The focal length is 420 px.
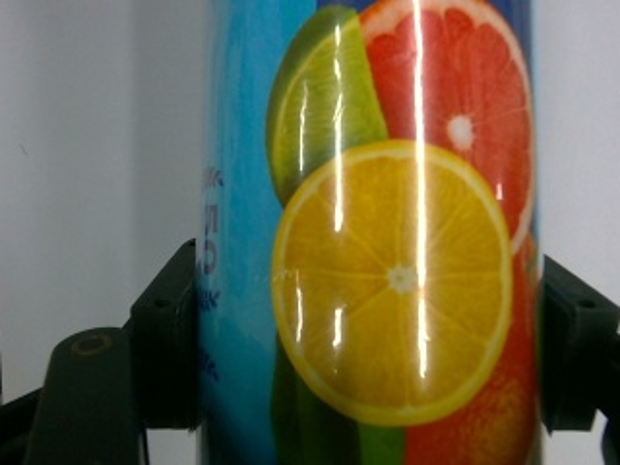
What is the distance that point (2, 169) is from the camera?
18.8 centimetres

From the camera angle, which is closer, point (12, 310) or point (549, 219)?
point (12, 310)

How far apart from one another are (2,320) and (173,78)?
13.6 cm

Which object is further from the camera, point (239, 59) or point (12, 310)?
point (12, 310)

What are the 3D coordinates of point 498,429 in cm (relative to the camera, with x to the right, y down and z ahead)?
(2.9, 3.1, 6.5)

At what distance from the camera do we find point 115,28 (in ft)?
0.637

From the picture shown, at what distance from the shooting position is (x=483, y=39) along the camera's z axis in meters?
0.063

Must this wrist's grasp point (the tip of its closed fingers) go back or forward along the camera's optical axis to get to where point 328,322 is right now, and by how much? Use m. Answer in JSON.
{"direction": "back", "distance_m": 0.050}

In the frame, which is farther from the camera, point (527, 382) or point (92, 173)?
point (92, 173)

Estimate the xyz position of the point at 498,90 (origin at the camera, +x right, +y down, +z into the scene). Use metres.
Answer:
(0.029, -0.022, 0.064)

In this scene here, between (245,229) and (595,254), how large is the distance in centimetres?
27.5

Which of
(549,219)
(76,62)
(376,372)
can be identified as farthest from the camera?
(549,219)

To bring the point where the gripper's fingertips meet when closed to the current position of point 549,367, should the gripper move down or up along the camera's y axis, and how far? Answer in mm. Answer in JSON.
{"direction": "down", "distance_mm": 18}

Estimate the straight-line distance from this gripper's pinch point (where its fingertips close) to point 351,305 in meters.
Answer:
0.051

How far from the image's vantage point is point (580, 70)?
0.252 m

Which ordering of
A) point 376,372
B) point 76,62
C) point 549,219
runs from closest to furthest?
point 376,372, point 76,62, point 549,219

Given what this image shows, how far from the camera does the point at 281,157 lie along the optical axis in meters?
0.064

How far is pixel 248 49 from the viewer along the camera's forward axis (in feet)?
0.219

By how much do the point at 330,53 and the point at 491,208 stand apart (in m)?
0.033

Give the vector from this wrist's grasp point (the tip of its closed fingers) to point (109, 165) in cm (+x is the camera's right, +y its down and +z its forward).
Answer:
(-10.4, -3.8, 8.5)

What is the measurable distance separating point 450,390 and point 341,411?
0.054 ft

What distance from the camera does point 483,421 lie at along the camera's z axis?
6.4 cm

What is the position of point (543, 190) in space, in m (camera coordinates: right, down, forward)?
(0.141, -0.025, 0.251)

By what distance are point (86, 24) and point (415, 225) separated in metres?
0.199

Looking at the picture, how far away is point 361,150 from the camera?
0.203ft

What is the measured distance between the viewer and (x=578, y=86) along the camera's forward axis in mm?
252

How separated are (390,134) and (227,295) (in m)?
0.036
